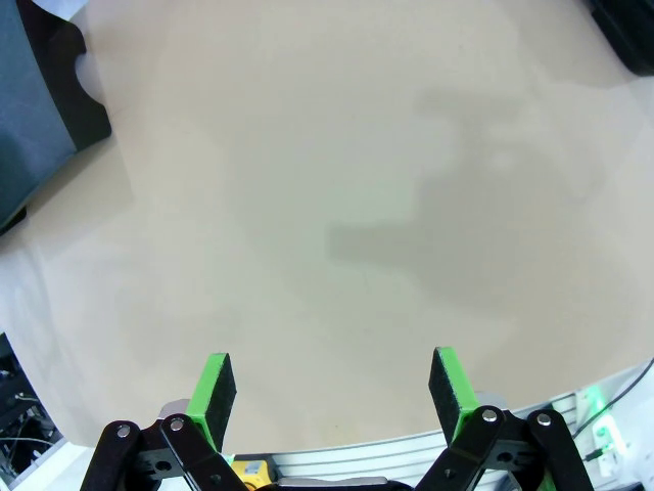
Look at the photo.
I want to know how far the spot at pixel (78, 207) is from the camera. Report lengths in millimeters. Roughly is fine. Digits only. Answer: 377
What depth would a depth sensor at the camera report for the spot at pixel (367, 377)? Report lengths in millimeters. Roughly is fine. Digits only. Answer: 347
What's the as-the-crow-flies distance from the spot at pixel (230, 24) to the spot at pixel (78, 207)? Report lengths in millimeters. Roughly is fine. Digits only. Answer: 278
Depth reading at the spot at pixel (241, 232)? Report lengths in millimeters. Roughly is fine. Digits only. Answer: 335
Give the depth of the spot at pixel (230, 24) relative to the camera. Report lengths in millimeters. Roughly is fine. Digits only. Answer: 284
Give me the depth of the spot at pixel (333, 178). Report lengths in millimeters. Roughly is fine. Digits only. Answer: 303
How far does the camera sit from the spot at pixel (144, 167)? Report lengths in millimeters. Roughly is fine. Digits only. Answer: 341
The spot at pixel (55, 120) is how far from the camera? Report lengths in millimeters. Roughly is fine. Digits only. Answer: 274
